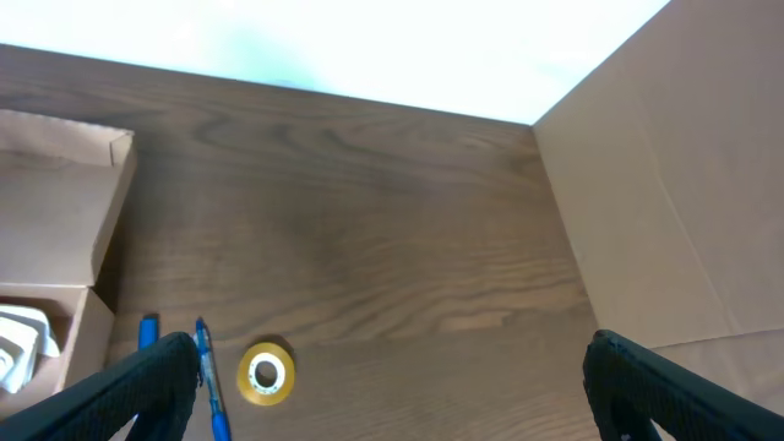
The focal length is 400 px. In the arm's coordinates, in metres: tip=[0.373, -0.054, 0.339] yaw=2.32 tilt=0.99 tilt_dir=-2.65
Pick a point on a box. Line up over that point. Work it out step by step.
Box: at (66, 158)
Where the gripper would land: (255, 421)
Gap right in the image ~ -0.203 m
Gap up in the image ~ 0.199 m
Image right, in the arm's axes = (cos(yaw), sin(yaw)) = (cos(2.32), sin(2.32)) = (-0.681, 0.732)
Image up, in the arm's axes = (-sin(yaw), cos(yaw)) = (-0.732, -0.681)
Move = gap right * image right + gap up * image up = -0.203 * (-0.681, 0.732) + 0.199 * (-0.732, -0.681) = (-0.007, -0.284) m
New position = tip + move = (0.373, -0.054) + (-0.007, -0.284) = (0.366, -0.338) m
Length of the move = sqrt((-0.007)**2 + (-0.284)**2) = 0.284 m
Lined up already (within 0.02 m)? 0.284 >= 0.02, so no
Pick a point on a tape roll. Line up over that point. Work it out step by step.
Tape roll: at (262, 393)
Where the gripper would land: (255, 421)
Gap right in the image ~ 0.001 m
Gap up in the image ~ 0.023 m
Image right, in the arm's axes = (cos(yaw), sin(yaw)) = (cos(2.32), sin(2.32)) = (-0.681, 0.732)
Image up, in the arm's axes = (-sin(yaw), cos(yaw)) = (-0.732, -0.681)
Move = gap right * image right + gap up * image up = 0.001 * (-0.681, 0.732) + 0.023 * (-0.732, -0.681) = (-0.018, -0.015) m
New position = tip + move = (0.373, -0.054) + (-0.018, -0.015) = (0.355, -0.069) m
Length of the move = sqrt((-0.018)**2 + (-0.015)**2) = 0.023 m
Lined up already (within 0.02 m)? 0.023 >= 0.02, so no
